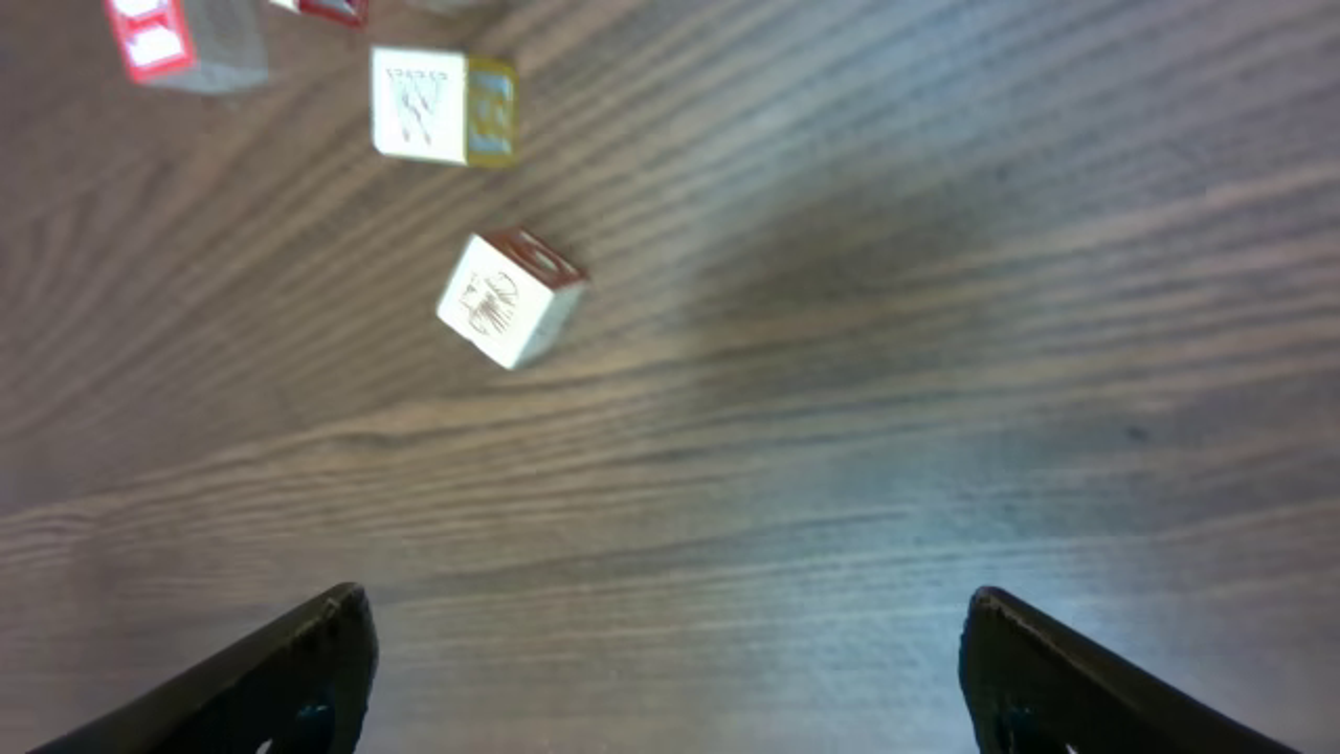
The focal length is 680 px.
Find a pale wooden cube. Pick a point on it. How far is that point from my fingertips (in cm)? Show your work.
Where the fingertips would meet: at (662, 623), depth ≈ 9.5 cm
Pale wooden cube: at (514, 285), depth ≈ 20.0 cm
Forward = object depth − fingertip depth = 20.0 − 9.5 = 10.5 cm
Right of the fingertips ≈ -4.4 cm
Down from the fingertips ≈ -6.1 cm
Total distance = √(forward² + right² + down²) = √(10.5² + (-4.4)² + (-6.1)²) = 12.9 cm
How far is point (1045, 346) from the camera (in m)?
0.189
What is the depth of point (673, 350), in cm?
22.3
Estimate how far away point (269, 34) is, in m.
0.237
